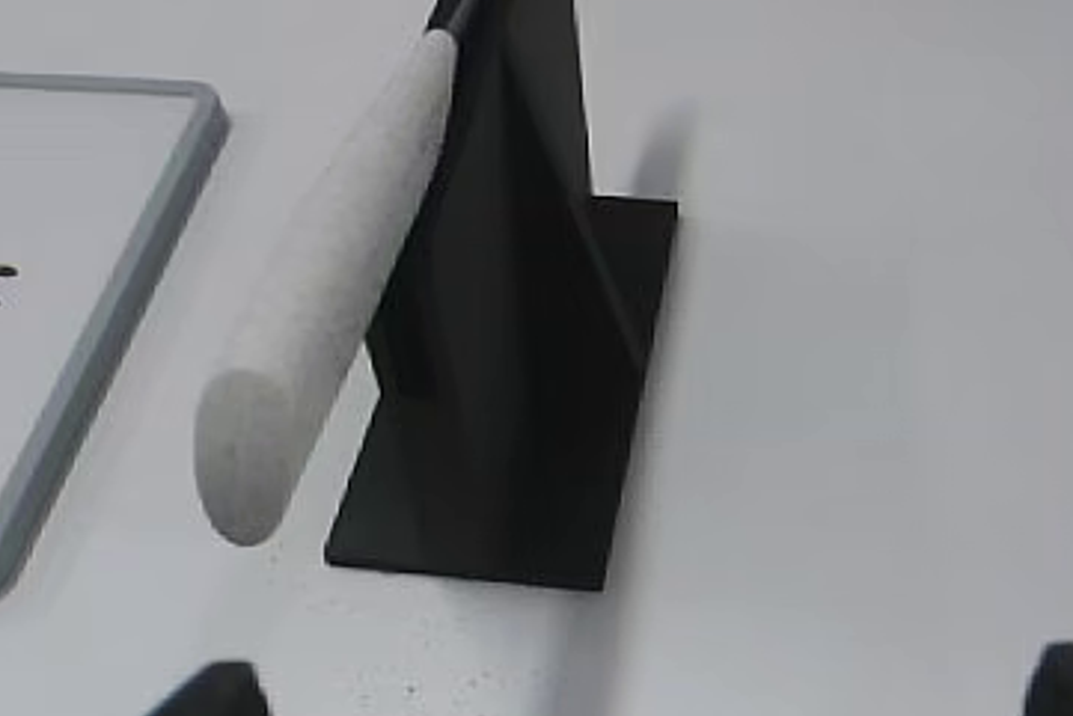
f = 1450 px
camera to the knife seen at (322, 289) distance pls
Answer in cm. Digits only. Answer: 26.2
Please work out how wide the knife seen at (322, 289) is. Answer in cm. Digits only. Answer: 2.1
